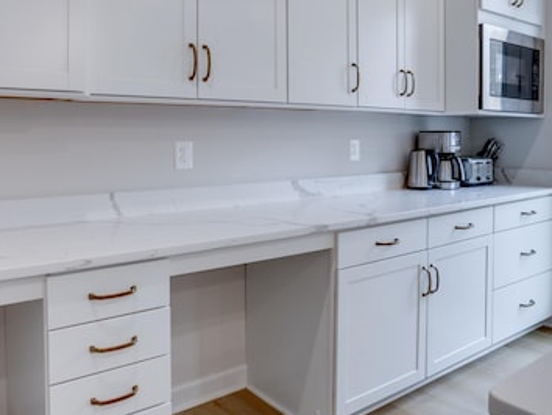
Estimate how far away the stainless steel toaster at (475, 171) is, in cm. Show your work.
Opposite edges: (462, 171), (493, 171)
Actual size ≈ 19.5 cm
Size in the image = 493 − 462 = 31 px
Focal length ≈ 520 px
Depth = focal length × actual size / size in the image = 520 × 19.5 / 31 = 327.1 cm
